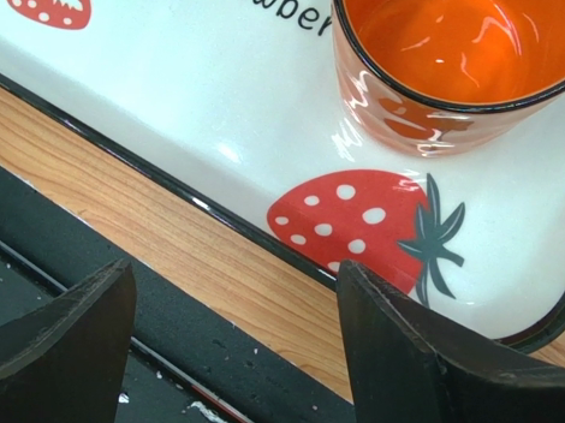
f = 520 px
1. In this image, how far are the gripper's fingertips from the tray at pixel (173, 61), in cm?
14.7
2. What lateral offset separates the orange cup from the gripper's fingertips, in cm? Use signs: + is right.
10.8
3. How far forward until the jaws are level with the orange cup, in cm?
13.0
